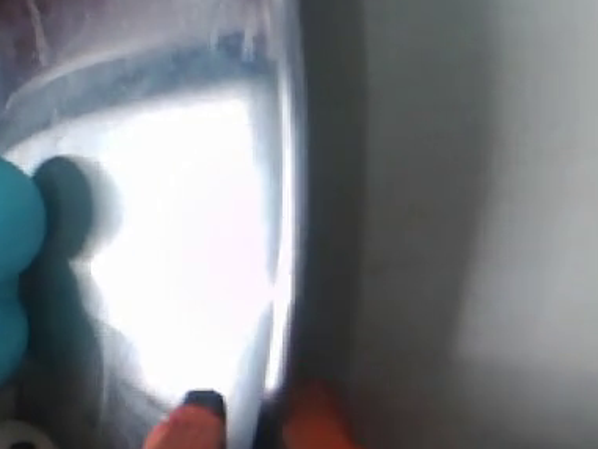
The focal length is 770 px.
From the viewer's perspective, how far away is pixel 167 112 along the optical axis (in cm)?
12.6

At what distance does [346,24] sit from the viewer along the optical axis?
12.1cm

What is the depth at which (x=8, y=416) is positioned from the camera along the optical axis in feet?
0.511

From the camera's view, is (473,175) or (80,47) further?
(80,47)

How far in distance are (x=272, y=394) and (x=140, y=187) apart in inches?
1.74

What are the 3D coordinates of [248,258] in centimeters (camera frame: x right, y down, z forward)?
(-0.8, 0.5, 11.6)

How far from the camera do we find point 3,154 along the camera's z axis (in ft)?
0.534

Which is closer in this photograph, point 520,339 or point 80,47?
point 520,339

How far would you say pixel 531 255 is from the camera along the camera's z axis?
107 millimetres

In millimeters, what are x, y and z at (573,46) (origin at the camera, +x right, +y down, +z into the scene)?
(35, -23, 103)

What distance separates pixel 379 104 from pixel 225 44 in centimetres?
2.5

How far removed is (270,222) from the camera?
0.371 feet

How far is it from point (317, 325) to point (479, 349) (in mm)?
25

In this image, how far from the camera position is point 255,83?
113 mm

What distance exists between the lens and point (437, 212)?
11.4 cm

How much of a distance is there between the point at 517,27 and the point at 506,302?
3.8 cm

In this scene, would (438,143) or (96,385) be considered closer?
(438,143)

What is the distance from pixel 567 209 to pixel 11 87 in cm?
11.3

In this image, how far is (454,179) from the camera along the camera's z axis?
113 millimetres

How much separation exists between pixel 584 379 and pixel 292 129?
0.166 ft

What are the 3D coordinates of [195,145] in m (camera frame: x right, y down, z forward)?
(-0.016, -0.013, 0.122)
